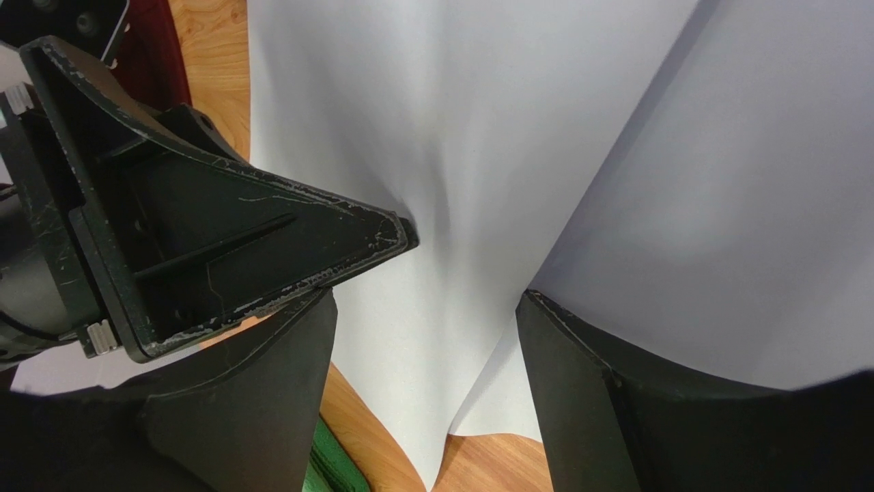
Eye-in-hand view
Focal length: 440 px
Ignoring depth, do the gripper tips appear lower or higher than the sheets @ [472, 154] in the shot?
lower
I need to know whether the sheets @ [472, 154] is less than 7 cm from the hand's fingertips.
yes
